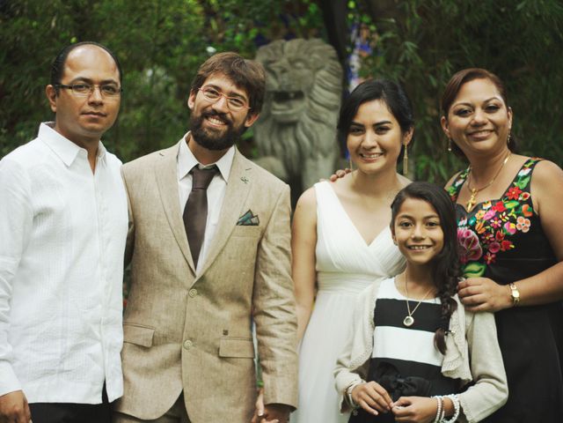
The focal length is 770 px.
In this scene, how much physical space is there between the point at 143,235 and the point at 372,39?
417 centimetres

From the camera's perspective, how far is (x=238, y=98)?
278cm

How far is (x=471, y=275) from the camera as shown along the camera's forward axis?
283 cm

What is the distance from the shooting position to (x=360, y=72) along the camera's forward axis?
5.91 meters

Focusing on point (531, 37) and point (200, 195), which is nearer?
point (200, 195)

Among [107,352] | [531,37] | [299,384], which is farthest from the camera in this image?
[531,37]

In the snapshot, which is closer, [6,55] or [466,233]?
[466,233]

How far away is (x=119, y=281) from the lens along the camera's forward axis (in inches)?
100

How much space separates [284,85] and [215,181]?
3187 millimetres

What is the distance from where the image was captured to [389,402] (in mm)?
2494

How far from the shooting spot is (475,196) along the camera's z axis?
298 cm

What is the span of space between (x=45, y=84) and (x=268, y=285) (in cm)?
340

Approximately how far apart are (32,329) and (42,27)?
373cm

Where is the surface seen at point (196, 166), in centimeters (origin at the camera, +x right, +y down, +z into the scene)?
(-31, -16, 278)

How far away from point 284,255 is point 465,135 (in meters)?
0.85

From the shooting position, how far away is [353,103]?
119 inches

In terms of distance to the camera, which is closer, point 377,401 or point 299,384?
point 377,401

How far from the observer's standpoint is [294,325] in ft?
9.04

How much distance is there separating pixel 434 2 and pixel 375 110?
281 cm

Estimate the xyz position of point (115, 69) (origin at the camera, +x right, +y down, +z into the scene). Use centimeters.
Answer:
(-55, -47, 256)

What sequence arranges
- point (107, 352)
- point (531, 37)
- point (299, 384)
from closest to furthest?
point (107, 352)
point (299, 384)
point (531, 37)

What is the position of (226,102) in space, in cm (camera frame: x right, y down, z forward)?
(-20, -39, 275)

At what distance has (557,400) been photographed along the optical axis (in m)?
2.74
